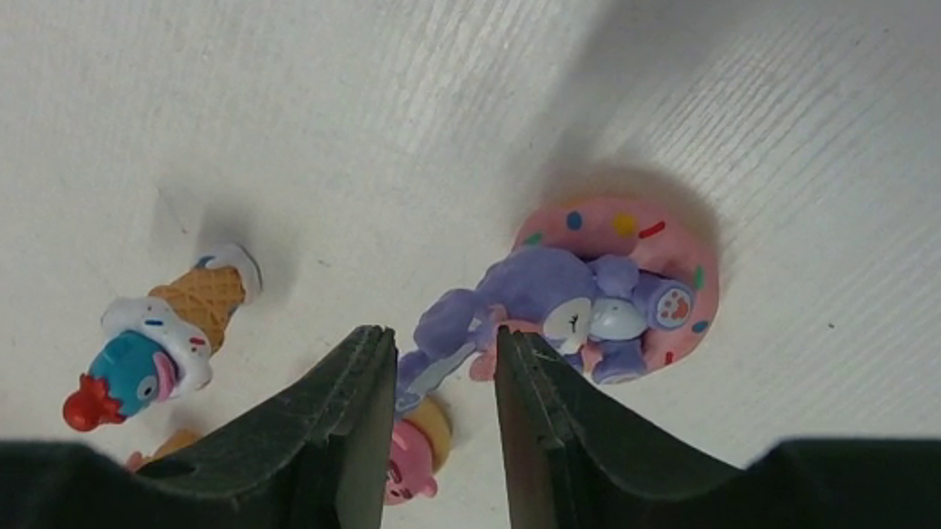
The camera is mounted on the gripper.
[INFO] the pink donut near (x=593, y=226) from gripper fingertips: 6 cm
[INFO] the purple bunny toy near (x=602, y=302) left or right of hand: right
[INFO] distance camera to the purple bunny toy near (x=602, y=302): 19 cm
